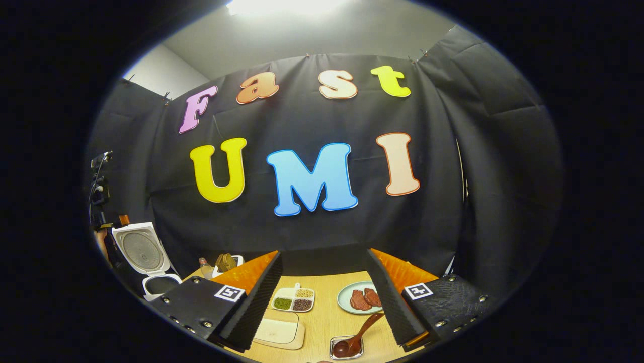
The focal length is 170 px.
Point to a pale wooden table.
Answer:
(322, 323)

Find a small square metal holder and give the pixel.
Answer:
(359,354)

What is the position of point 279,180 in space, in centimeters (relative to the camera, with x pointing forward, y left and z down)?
(63.4, 17.5, -1.9)

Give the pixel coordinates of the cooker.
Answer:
(151,273)

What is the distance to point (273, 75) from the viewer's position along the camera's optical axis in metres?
0.647

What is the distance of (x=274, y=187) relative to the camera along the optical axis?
2.074ft

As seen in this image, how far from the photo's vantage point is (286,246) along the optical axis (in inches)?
24.58

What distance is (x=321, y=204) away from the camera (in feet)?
2.085

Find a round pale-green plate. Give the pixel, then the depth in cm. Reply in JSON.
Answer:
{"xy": [347, 298], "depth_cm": 42.8}

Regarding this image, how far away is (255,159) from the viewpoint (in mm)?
634

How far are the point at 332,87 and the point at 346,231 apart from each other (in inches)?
29.85

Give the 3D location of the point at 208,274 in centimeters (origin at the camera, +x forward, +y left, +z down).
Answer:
(39.9, 43.1, 38.2)

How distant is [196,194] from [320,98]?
795 millimetres

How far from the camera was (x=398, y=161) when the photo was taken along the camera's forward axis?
2.098 ft

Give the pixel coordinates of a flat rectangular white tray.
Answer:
[277, 332]

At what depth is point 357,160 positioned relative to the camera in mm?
644

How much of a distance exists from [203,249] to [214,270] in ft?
0.982

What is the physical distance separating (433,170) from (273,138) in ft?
2.414

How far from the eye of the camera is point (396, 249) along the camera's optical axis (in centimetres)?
62.7
